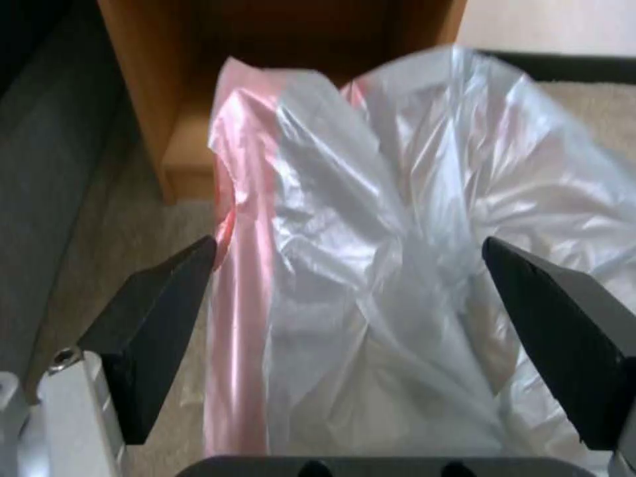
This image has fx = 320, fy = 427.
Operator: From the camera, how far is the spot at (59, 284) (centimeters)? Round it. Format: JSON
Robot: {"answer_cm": 46}
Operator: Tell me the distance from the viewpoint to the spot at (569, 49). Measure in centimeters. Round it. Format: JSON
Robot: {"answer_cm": 73}
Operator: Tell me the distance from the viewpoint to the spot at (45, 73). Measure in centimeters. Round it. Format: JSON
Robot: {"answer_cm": 43}
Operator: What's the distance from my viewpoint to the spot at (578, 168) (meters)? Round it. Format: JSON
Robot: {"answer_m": 0.15}
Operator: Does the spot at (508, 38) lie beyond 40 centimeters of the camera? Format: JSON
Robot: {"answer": true}
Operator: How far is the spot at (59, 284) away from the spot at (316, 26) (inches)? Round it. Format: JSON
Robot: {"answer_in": 22}
